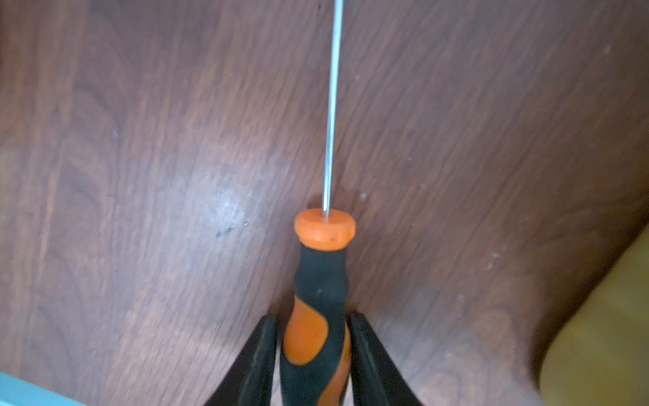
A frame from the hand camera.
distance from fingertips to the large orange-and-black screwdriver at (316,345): 2.1 cm
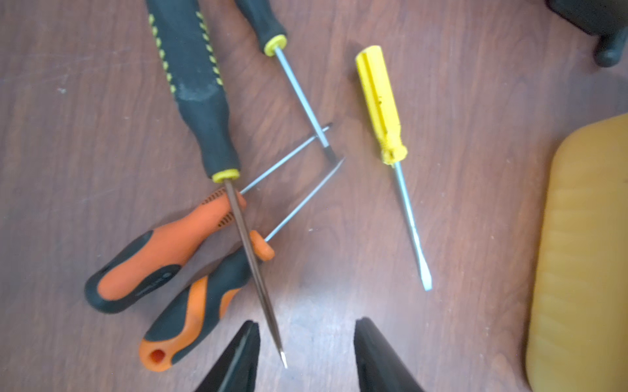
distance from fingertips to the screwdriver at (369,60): 14.1 cm
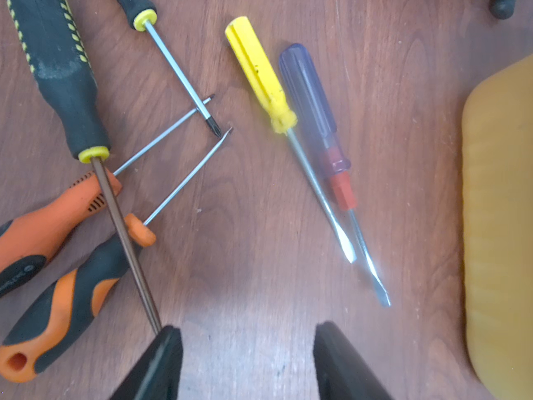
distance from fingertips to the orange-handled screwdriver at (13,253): 10.7 cm
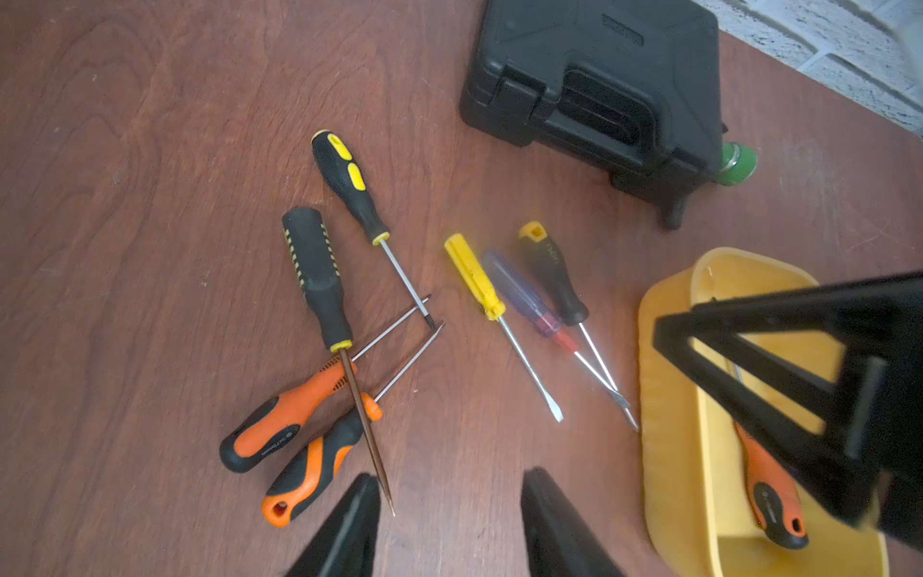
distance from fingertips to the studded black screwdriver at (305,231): 17.4 cm
